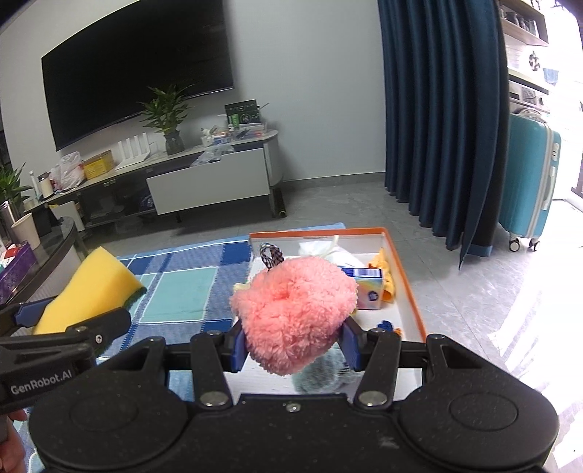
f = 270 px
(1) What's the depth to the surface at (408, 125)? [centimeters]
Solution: 121.6 cm.
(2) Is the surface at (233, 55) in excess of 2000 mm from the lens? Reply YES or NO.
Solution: NO.
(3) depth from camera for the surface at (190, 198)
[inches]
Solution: 49.3 in.
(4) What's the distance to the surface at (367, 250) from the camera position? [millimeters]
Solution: 449 mm.
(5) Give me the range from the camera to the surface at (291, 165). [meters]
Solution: 1.700 m.
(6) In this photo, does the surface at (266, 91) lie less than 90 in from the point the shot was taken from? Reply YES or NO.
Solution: YES.
